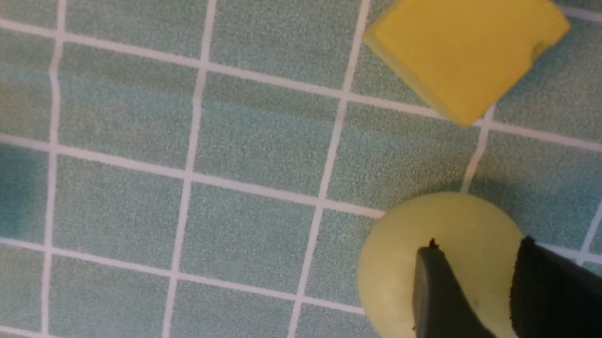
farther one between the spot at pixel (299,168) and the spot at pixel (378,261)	spot at pixel (299,168)
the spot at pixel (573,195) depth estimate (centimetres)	15.1
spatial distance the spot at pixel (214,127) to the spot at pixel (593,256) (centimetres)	14.5
